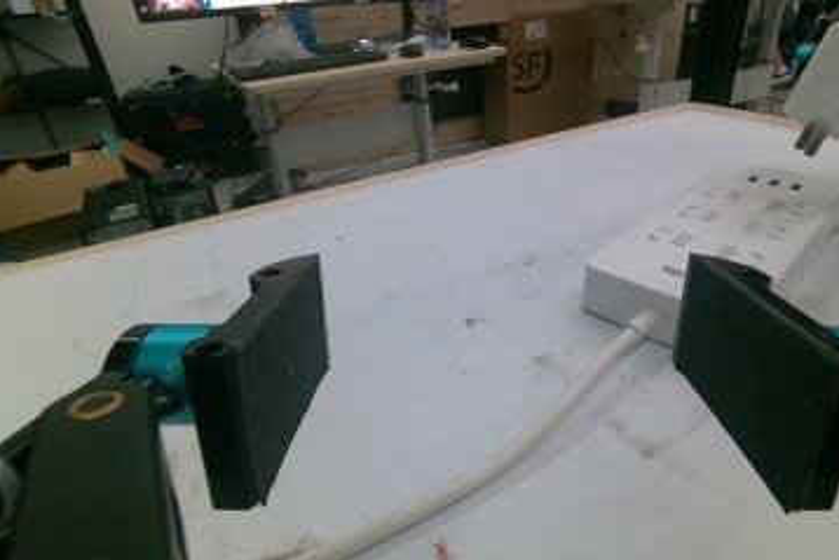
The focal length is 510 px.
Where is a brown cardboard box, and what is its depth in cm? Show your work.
Location: (537, 83)
Edge pixels: (486, 77), (591, 77)
Size in pixels = 591 - 486 = 105 px
Real size: about 56.3 cm
Distance = focal length * real size / size in pixels = 510 * 56.3 / 105 = 273.5 cm
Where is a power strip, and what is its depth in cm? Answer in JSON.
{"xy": [755, 216], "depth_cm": 31.8}
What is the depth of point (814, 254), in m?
0.31
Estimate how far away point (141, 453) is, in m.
0.05
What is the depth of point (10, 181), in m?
1.85
